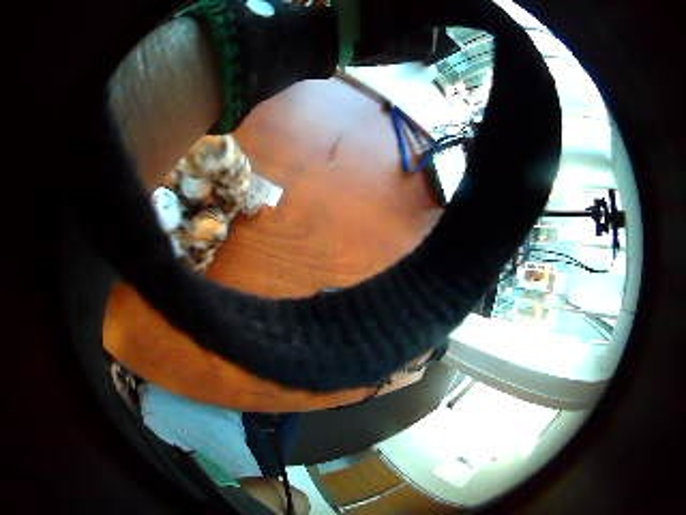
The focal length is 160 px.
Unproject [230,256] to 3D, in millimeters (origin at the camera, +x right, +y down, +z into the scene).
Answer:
(-131, 9, 155)

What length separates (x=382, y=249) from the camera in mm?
261

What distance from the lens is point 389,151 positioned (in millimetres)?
256

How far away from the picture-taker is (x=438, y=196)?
33.8 centimetres

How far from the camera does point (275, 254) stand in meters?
0.18

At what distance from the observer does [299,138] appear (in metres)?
0.18

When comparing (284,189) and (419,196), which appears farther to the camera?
(419,196)

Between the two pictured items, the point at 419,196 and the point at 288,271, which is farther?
the point at 419,196

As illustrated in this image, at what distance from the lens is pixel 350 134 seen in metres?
0.22

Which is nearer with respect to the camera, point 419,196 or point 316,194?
point 316,194

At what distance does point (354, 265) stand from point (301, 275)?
0.08 metres

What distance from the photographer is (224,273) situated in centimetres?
15.1

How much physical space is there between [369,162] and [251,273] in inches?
9.12

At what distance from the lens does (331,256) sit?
0.710 feet

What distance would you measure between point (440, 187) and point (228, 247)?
0.40 meters

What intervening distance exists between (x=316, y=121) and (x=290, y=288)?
23.3cm

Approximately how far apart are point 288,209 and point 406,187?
0.704 feet

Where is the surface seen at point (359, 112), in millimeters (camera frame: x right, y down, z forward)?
(19, -231, 223)

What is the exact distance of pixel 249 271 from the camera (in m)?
0.17

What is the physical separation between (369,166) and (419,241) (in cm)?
17.3

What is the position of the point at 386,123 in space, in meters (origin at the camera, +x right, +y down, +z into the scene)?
(0.073, -0.236, 0.252)
